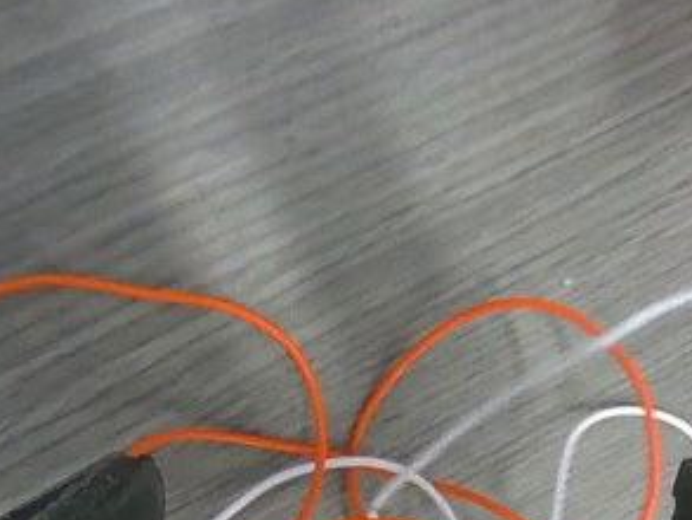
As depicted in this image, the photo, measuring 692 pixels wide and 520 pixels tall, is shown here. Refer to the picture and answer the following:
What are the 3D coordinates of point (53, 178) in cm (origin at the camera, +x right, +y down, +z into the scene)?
(-5.0, -1.3, 16.6)

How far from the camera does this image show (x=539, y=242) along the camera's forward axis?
0.191 metres

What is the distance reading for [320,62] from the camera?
0.579ft

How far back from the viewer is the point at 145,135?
6.68 inches

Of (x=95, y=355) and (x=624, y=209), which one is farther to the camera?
(x=624, y=209)

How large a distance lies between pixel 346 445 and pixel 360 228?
4.3 cm

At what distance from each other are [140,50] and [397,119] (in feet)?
0.157

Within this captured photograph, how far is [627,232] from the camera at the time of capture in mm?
197

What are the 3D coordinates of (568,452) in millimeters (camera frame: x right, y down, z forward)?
(49, 42, 198)

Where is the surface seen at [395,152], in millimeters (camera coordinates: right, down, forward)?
(10, -20, 182)

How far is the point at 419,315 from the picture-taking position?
0.186 m

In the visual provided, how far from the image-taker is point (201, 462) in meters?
0.178

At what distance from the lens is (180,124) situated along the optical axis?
171 millimetres

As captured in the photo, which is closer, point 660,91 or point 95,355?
point 95,355

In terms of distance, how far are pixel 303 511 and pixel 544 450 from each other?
0.055 m

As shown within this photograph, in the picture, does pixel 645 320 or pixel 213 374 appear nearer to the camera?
pixel 213 374

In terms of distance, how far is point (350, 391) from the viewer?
18.4 cm

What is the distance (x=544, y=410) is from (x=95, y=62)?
0.364 feet

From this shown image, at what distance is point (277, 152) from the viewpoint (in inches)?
6.92

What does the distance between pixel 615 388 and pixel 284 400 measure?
7.4cm

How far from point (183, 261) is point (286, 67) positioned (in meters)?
0.040
